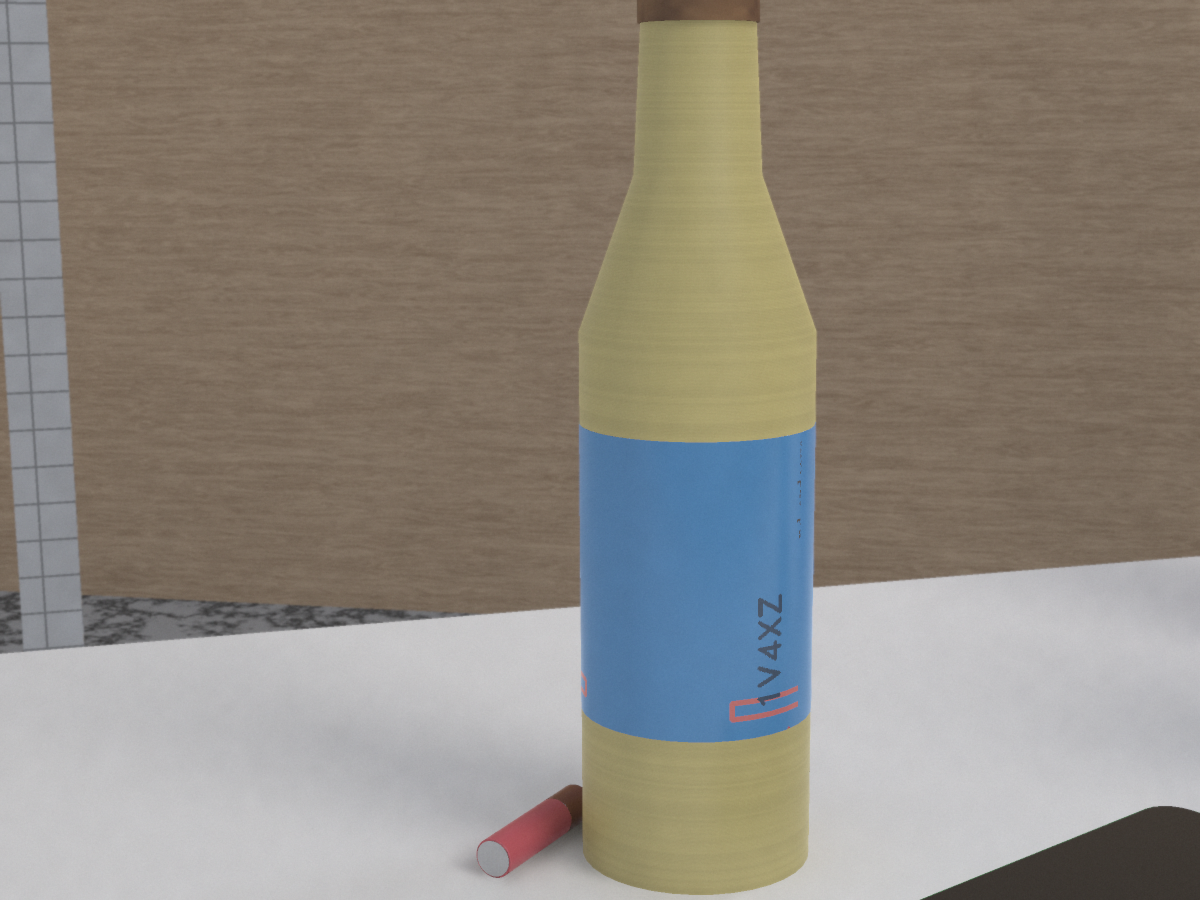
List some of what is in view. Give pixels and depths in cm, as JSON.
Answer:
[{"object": "bottle", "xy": [697, 488], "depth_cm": 43.9}]

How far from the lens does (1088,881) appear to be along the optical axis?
445 mm

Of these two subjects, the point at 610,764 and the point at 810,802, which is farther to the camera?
the point at 810,802

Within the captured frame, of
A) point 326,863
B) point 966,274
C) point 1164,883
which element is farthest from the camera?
point 966,274

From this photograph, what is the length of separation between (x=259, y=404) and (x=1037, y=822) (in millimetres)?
3216

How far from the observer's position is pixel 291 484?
3.633 m

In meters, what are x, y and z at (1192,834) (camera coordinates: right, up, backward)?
(0.153, -0.099, -0.474)

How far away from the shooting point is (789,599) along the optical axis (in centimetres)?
45.4

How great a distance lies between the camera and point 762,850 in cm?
46.1

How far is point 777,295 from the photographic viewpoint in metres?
0.443

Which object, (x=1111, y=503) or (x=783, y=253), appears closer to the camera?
(x=783, y=253)

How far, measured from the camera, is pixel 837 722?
58.7 centimetres

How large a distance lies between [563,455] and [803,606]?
305.6 centimetres

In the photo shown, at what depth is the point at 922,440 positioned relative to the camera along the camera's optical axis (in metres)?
3.377

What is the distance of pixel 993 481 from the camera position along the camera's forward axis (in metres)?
3.366

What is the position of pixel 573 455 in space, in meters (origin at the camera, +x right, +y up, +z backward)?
(-0.051, -0.011, -3.511)

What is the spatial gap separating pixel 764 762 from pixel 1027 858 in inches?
2.77

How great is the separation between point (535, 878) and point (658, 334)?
0.144m
